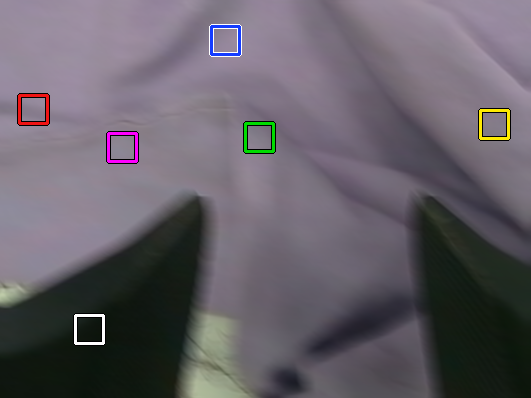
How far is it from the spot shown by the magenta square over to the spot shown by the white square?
About 17 centimeters
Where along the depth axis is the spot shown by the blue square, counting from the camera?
About 22 centimeters
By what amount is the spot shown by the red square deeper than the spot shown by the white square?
About 17 centimeters
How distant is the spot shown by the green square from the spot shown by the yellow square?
About 7 centimeters
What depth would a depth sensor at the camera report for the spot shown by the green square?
About 20 centimeters
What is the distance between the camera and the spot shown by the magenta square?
About 24 centimeters
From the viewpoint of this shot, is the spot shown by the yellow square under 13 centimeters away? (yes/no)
No
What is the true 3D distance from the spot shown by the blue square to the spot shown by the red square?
About 8 centimeters
